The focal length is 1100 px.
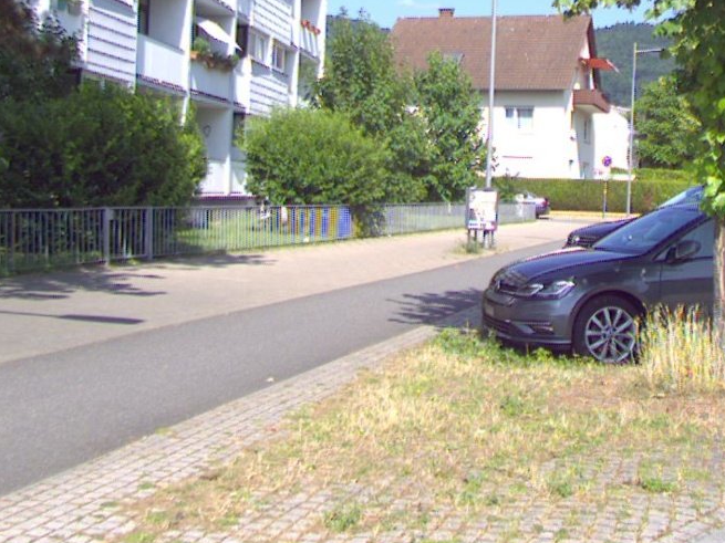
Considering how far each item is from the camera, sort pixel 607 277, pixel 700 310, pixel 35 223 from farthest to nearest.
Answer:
pixel 35 223, pixel 607 277, pixel 700 310

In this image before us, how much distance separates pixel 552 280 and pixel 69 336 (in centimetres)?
417

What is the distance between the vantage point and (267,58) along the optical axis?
35987mm

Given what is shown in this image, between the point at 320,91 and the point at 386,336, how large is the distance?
59.8ft

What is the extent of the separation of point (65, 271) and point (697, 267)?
27.3ft

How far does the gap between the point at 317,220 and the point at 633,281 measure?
50.8 feet

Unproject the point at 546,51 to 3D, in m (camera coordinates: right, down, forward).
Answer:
(10.73, -12.36, 62.99)

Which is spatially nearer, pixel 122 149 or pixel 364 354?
pixel 364 354

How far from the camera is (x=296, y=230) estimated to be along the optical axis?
25.0 m

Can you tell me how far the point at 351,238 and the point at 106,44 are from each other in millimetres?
6612

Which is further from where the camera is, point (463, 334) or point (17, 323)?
point (463, 334)

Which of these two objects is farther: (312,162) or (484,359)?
(312,162)

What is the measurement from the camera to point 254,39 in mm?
34733

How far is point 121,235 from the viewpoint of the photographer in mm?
16848

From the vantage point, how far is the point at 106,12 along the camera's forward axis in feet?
75.9

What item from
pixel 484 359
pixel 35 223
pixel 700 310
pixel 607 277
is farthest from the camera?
pixel 35 223

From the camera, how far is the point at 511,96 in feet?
202

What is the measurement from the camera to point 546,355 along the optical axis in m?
8.99

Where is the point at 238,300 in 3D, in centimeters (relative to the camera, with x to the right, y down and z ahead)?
(-140, 30, 1251)

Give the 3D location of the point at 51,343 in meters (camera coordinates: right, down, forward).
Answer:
(-2.48, 0.54, 8.90)

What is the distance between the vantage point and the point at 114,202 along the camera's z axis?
16.8 m

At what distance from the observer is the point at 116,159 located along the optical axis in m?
16.6

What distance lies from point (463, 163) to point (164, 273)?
29.1m
